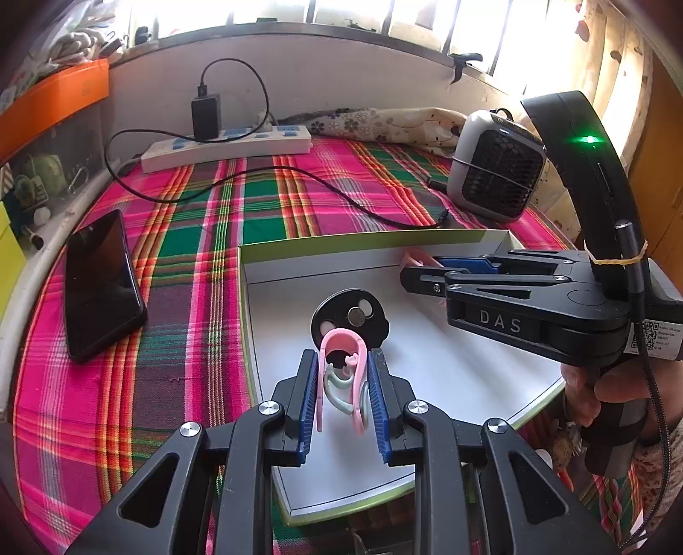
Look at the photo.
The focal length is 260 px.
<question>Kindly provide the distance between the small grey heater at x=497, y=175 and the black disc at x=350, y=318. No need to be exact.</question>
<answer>Around 257 millimetres</answer>
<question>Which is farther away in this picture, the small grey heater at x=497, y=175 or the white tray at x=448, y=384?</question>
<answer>The small grey heater</answer>
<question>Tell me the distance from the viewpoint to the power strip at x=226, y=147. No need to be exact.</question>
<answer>Around 295 millimetres</answer>
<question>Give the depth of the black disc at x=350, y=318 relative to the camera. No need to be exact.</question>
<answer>Around 140 millimetres</answer>
